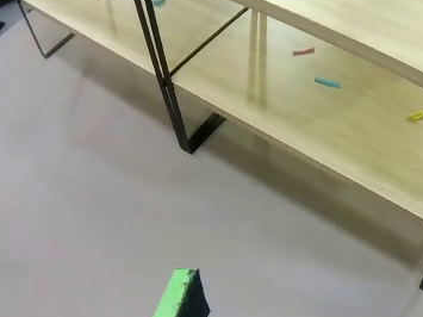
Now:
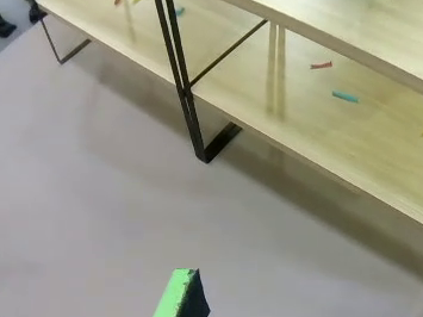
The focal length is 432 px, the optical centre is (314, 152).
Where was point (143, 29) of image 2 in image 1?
[124, 20]
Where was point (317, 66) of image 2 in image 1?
[299, 52]
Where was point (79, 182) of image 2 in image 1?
[64, 177]
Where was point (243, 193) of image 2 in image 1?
[229, 184]
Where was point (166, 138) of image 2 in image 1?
[150, 130]
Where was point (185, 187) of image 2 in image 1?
[170, 179]
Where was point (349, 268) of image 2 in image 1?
[337, 258]
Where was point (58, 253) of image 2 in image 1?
[46, 249]
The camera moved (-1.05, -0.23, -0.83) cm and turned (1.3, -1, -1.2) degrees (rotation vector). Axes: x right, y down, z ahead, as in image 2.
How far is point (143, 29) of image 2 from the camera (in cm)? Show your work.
In image 1: (124, 20)
Lens distortion: too large to triangulate
Depth by eye: about 59.3 cm
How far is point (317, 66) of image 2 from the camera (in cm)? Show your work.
In image 1: (299, 52)
Lens distortion: small
With the camera's turn undone = (299, 52) rotated by (-1.3, 1, 1.2) degrees = (309, 62)
Shift in x = 309 - 317 = -8 px, too small to triangulate
Depth by eye: about 56.4 cm
